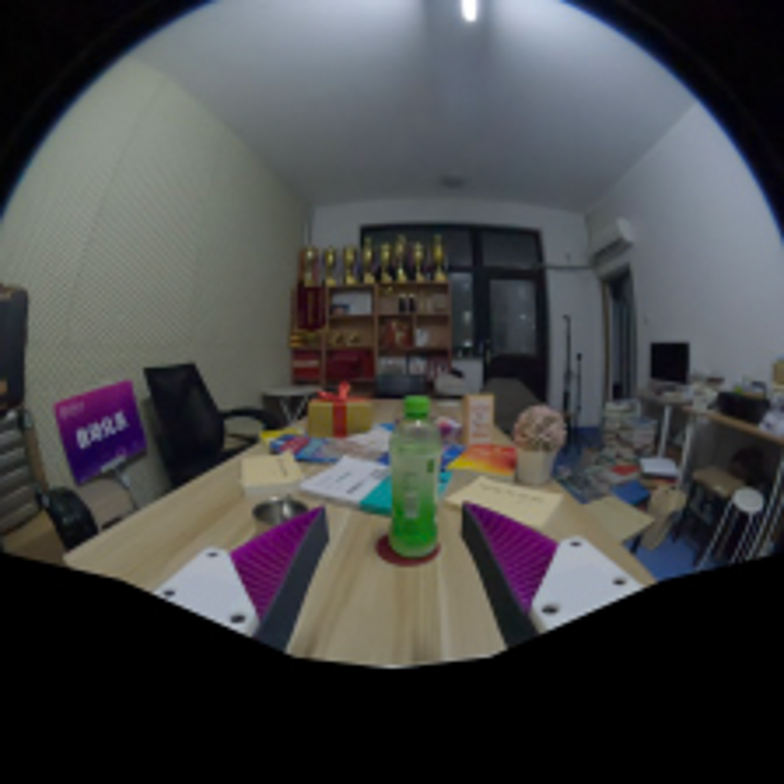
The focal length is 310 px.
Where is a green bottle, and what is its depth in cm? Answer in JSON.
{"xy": [414, 446], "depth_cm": 32.8}
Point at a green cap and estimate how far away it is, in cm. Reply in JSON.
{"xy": [418, 407], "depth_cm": 34.3}
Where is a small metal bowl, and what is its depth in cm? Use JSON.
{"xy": [274, 509], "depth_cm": 38.5}
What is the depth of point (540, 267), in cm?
311.5
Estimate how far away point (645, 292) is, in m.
2.022
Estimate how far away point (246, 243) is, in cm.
215.5
